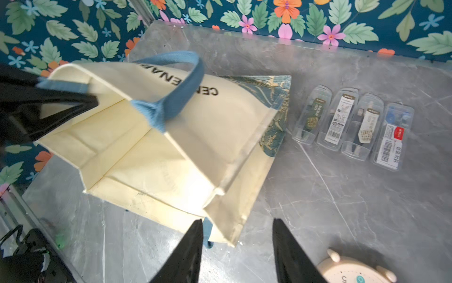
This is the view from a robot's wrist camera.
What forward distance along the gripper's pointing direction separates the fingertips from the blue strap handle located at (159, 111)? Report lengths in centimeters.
6 centimeters.
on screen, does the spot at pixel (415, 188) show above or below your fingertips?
Above.
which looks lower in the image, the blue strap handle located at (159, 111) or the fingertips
The fingertips.
